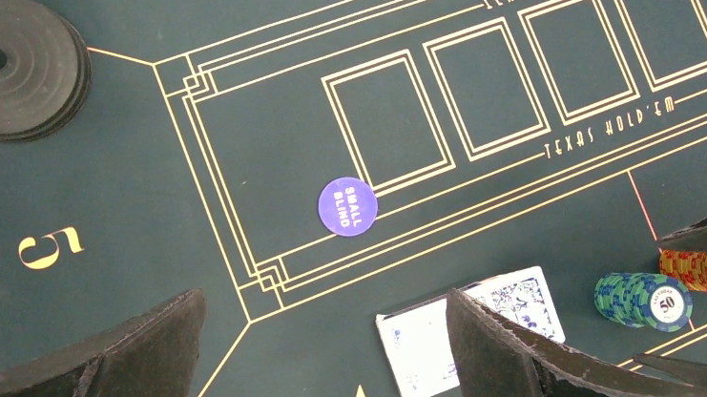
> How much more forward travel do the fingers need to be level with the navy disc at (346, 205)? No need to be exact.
It's 15 centimeters.
